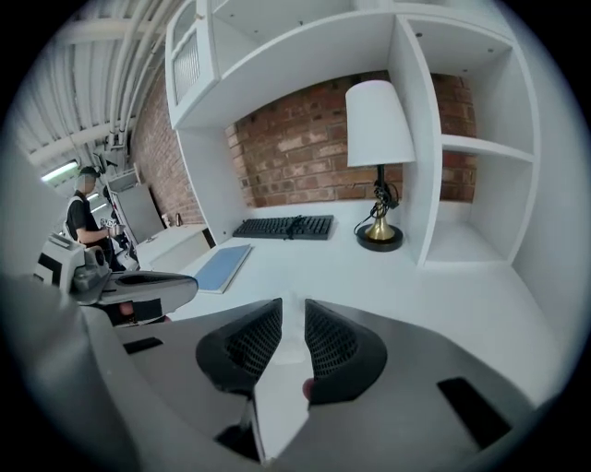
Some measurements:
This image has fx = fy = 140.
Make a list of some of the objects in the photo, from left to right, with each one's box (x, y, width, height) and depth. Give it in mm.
1. blue notebook: [195, 245, 56, 49]; 374 mm
2. black keyboard: [233, 216, 100, 24]; 488 mm
3. white shade table lamp: [345, 80, 70, 172]; 203 mm

